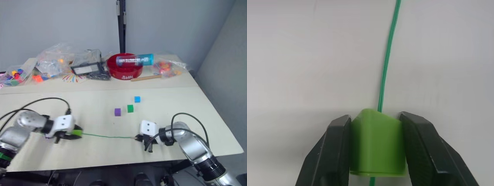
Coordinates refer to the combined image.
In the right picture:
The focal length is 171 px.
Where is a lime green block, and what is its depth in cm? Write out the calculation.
Pixel: (376, 143)
Endpoints: (378, 112), (378, 176)
Span in the image = 176 − 112 = 64 px
True span ≈ 3.0 cm
Distance from the camera = focal length × true span / span in the image = 171 × 3.0 / 64 = 8.0 cm
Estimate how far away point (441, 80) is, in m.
0.105
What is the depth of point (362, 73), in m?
0.109
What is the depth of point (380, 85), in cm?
10.6
